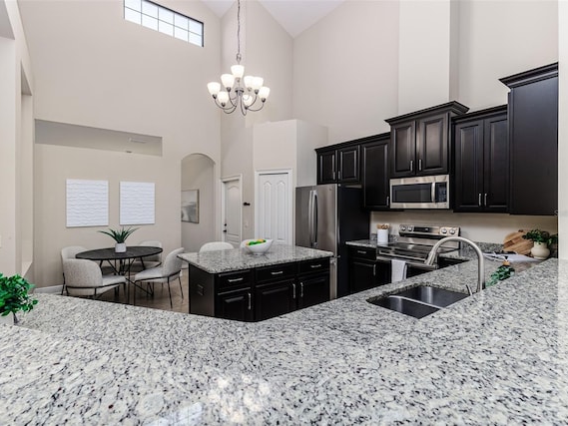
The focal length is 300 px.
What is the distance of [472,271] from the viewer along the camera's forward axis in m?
2.20

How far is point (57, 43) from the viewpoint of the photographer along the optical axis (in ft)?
15.3

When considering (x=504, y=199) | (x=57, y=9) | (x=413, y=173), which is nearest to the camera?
(x=504, y=199)

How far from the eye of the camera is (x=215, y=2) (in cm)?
606

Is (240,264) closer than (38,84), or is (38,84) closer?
(240,264)

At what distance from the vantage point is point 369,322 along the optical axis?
4.44ft

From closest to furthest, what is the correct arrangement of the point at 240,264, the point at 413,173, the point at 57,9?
the point at 240,264 → the point at 413,173 → the point at 57,9

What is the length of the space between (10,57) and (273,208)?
3.88 m

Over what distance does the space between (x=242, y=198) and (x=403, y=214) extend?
2.97 m

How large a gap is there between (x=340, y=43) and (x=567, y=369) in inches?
235

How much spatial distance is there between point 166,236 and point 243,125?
268 centimetres

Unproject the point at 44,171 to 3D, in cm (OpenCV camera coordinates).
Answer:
(-383, -67, 454)

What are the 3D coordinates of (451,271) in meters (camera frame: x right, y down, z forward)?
(1.24, 0.44, 2.25)

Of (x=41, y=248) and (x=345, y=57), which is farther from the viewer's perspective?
(x=345, y=57)

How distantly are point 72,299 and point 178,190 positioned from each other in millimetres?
4636

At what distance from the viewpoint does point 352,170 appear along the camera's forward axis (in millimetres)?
4725

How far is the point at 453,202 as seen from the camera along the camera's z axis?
3.66 metres

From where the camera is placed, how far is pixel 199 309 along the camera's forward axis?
8.59ft

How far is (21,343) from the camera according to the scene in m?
0.65

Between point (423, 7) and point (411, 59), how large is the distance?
66 centimetres

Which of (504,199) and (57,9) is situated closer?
(504,199)

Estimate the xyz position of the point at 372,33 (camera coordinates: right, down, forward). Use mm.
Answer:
(1462, -2982, 4982)

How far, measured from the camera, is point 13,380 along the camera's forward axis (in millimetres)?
500
